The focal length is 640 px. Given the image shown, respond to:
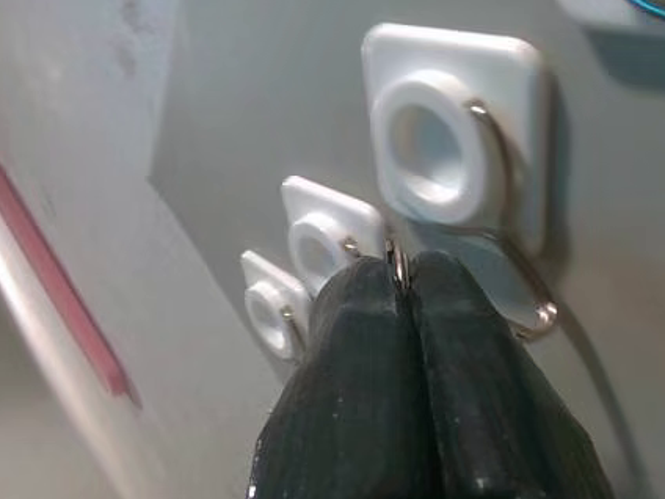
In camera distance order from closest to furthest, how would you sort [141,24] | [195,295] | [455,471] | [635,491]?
[455,471] < [635,491] < [141,24] < [195,295]

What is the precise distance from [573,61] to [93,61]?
0.254m

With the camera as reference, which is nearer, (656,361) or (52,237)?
(656,361)

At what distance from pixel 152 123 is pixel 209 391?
0.581 feet

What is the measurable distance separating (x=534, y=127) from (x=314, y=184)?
7.8cm

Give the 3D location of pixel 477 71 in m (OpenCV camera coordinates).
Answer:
(0.024, -0.029, 0.103)

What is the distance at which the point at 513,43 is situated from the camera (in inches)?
3.83

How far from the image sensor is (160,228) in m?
0.313

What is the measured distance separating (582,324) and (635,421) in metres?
0.020

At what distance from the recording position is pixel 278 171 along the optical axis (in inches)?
7.38

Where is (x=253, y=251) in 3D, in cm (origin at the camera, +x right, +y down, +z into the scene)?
(-2.8, 0.1, 22.9)

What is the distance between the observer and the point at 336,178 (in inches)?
6.35

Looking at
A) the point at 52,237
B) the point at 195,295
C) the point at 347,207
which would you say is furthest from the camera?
the point at 52,237

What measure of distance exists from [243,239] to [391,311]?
161mm

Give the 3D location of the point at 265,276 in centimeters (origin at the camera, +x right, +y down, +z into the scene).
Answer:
(-2.3, 1.0, 22.2)

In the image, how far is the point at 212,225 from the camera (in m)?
0.252

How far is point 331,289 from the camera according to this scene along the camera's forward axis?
89 millimetres

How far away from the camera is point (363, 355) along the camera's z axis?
0.067 meters

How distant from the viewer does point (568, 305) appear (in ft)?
0.374

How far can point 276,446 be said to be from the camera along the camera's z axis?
0.061 m

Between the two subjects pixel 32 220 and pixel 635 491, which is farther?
pixel 32 220

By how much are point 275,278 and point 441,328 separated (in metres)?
0.147

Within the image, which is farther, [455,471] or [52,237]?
[52,237]
